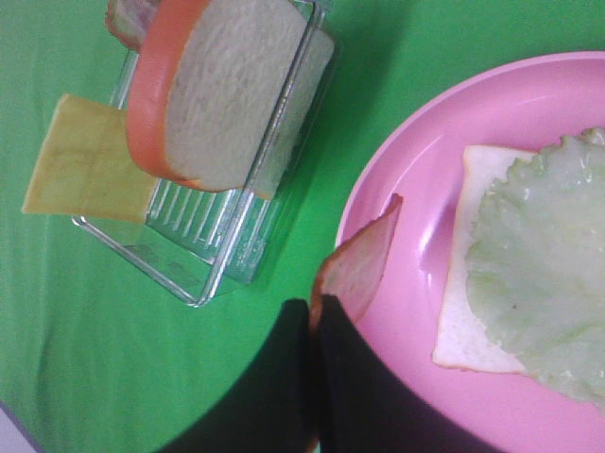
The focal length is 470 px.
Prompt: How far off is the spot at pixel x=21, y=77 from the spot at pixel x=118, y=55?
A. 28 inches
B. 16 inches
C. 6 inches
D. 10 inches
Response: C.

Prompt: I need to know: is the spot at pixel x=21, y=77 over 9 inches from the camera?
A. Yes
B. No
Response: A.

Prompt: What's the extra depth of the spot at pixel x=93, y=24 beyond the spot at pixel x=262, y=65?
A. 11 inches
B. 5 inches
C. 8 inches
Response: C.

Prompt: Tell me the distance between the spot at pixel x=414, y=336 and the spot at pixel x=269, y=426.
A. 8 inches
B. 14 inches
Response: A.

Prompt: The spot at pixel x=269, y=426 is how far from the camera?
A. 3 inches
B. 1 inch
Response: A.

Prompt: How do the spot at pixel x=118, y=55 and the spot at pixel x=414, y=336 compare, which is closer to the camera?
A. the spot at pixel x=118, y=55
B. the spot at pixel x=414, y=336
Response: B.

